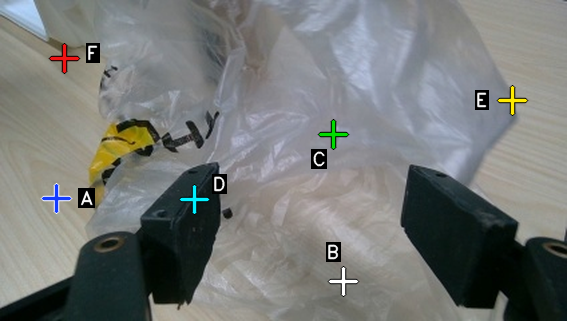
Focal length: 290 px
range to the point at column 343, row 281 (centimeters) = 16.8
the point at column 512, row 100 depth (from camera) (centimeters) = 25.5
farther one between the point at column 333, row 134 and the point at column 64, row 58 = point at column 64, row 58
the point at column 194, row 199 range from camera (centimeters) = 7.7
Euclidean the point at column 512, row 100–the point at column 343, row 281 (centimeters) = 22.6
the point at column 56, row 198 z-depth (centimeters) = 22.1
